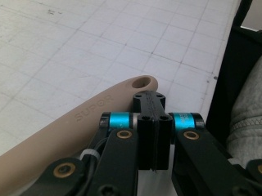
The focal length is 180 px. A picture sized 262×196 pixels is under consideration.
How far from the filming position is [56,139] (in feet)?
0.29

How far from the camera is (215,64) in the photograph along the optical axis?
0.14 meters

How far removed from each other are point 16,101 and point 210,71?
0.14 m

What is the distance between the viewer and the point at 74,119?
0.09 metres

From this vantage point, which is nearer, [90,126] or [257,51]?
[90,126]

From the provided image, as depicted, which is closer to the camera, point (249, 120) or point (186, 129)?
point (186, 129)

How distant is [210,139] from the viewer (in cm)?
7.3

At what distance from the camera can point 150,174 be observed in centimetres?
8.4

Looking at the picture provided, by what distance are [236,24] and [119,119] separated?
0.46m

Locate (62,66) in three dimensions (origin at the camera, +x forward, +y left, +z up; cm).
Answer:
(13.7, 5.3, 2.4)

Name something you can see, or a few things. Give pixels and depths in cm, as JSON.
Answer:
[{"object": "spoon", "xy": [51, 138], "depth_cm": 8.8}]

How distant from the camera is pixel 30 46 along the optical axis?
14.9 centimetres

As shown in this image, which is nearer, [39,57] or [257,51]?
[39,57]

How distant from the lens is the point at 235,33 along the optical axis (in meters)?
0.27

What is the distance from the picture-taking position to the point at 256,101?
0.18m

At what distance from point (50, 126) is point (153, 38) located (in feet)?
0.36

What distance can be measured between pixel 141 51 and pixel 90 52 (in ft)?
0.14

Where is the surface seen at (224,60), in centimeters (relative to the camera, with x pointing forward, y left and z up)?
(23.8, -12.6, 5.1)
